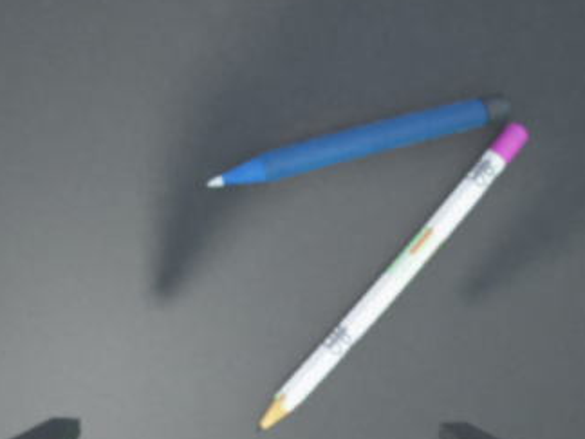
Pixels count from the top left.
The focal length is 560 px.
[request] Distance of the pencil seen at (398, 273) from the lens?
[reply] 0.178 m
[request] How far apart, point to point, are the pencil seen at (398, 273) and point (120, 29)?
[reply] 0.121 m
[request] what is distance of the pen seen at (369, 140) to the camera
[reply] 0.172 m
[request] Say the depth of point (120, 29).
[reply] 0.172 m
